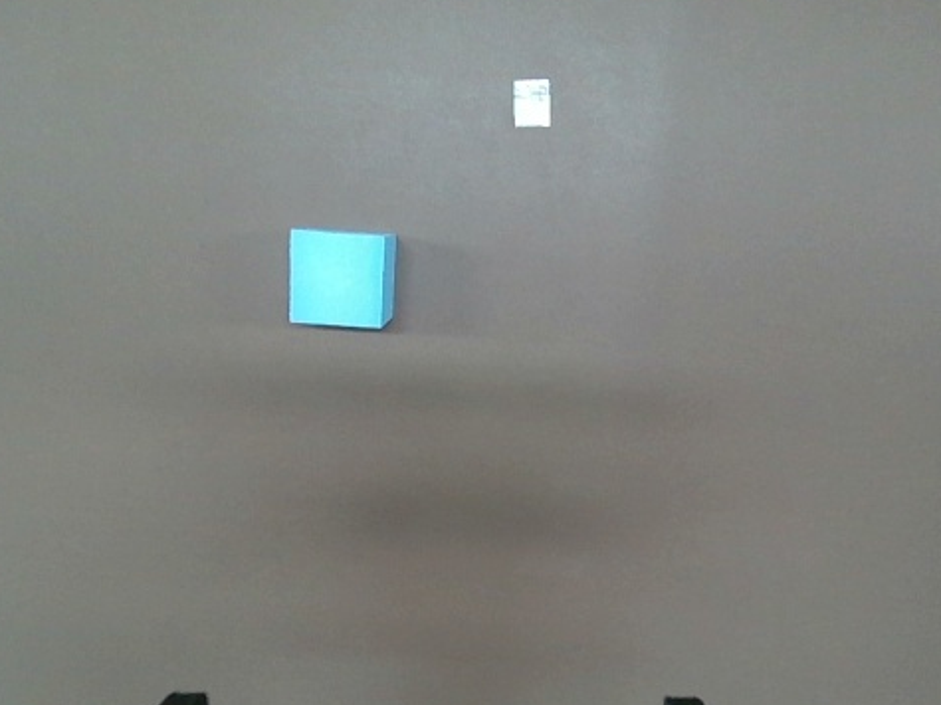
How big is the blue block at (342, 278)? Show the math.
True size: about 6.6 cm
Endpoints: (290, 276), (393, 280)
Size in pixels = sqrt((393 - 290)^2 + (280 - 276)^2) = 103 px
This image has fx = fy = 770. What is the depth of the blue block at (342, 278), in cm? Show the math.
Depth = focal length * true size / size in pixels = 770 * 6.6 / 103 = 49.3 cm
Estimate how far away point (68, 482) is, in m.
0.599
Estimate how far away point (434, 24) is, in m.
0.516
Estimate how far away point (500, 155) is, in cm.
53.7
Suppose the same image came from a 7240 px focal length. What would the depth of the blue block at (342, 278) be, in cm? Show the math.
Depth = focal length * true size / size in pixels = 7240 * 6.6 / 103 = 463.9 cm
